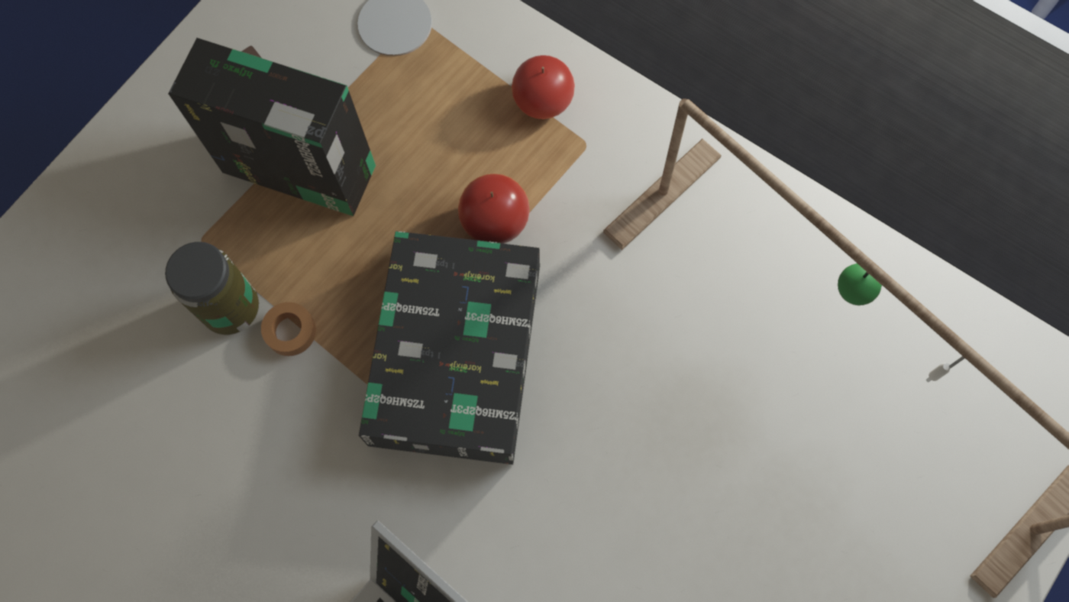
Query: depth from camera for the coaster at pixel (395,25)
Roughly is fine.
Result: 129 cm
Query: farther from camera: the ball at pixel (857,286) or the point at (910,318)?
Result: the point at (910,318)
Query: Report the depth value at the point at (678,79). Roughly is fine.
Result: 160 cm
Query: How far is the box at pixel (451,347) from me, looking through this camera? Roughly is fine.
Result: 111 cm
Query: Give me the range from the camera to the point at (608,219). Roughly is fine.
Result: 122 cm
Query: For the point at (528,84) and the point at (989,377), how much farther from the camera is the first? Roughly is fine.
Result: 27 cm
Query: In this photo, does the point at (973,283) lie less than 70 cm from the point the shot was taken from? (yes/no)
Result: no
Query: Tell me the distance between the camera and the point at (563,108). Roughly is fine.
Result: 122 cm
